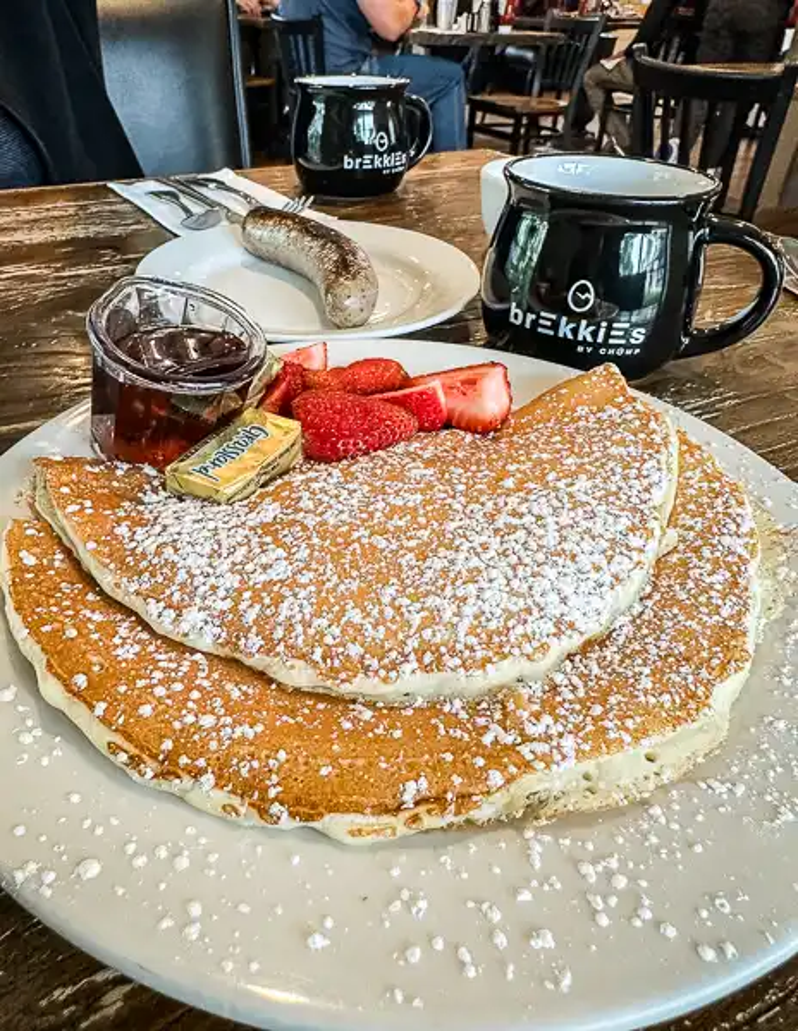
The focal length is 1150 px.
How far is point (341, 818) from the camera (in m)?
0.286
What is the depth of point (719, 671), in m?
0.319
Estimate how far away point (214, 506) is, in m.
0.358
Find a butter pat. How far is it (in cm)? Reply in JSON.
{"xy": [238, 457], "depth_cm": 37.0}
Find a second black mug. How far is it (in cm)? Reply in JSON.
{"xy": [613, 262], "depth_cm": 42.3}
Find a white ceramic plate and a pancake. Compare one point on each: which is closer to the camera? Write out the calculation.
White ceramic plate: at (296, 301), depth ≈ 54.3 cm
Pancake: at (398, 547), depth ≈ 34.3 cm
Comparison: 34.3 < 54.3
Answer: pancake
